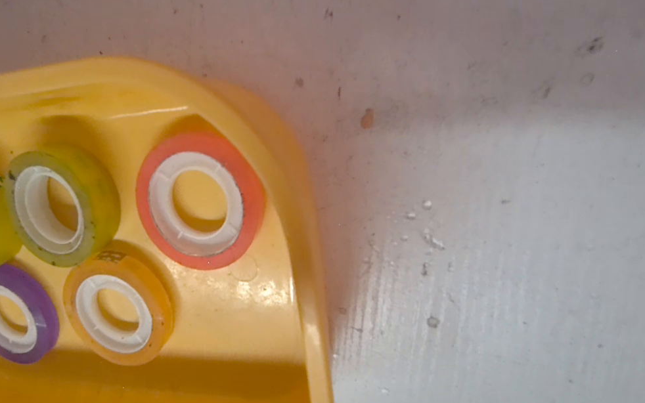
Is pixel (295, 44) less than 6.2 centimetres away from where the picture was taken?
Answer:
no
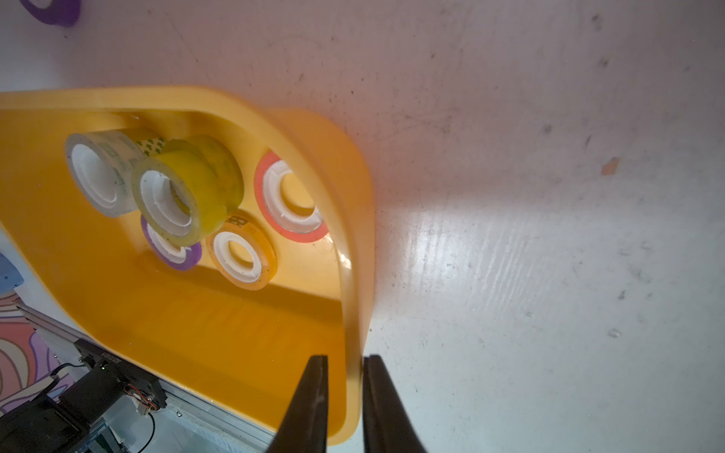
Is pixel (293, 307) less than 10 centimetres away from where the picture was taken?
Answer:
no
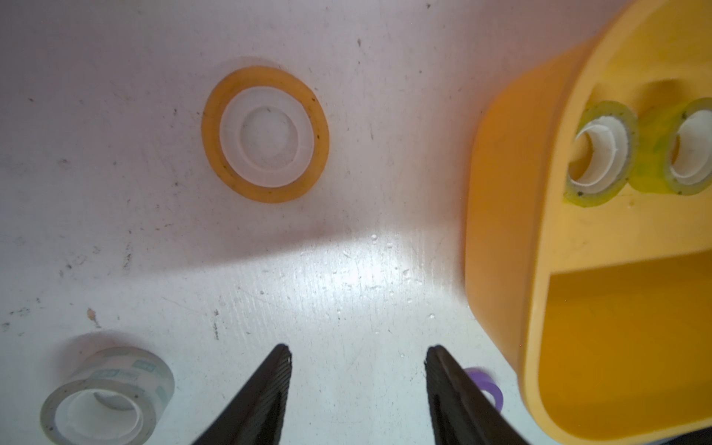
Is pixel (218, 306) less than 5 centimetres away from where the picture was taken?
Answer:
no
